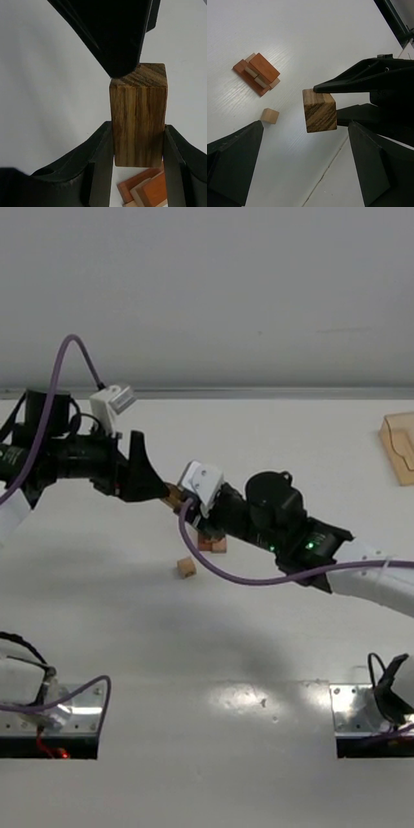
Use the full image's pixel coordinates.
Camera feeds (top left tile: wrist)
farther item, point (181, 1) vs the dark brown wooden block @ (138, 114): point (181, 1)
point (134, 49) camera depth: 0.09m
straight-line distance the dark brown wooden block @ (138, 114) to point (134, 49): 0.04m
